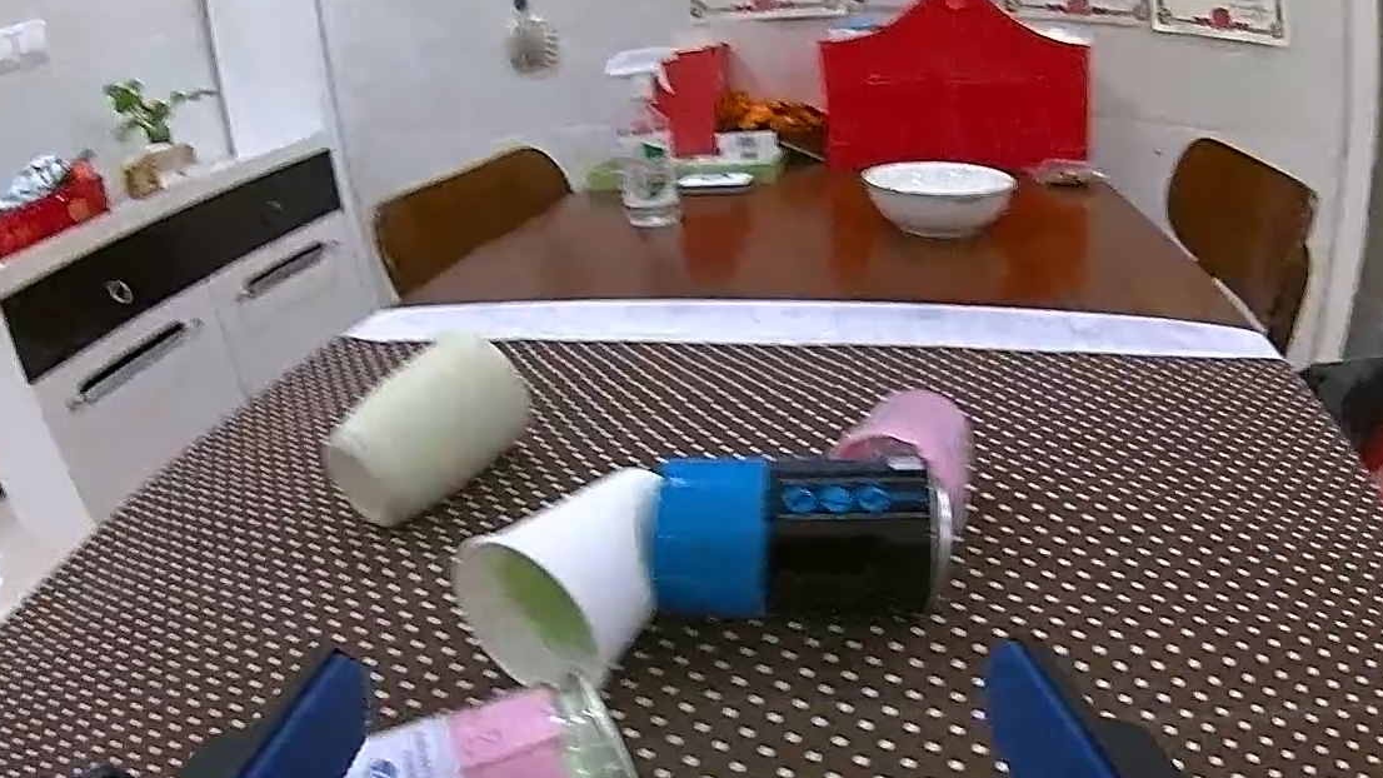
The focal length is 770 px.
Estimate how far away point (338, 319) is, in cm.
163.2
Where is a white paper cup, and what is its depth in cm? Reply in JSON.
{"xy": [590, 540], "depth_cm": 29.1}
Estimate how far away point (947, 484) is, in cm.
31.7
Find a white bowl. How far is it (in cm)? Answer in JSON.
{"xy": [923, 197], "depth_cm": 74.3}
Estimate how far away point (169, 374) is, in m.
1.19
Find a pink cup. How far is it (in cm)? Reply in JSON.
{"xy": [909, 422], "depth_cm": 34.0}
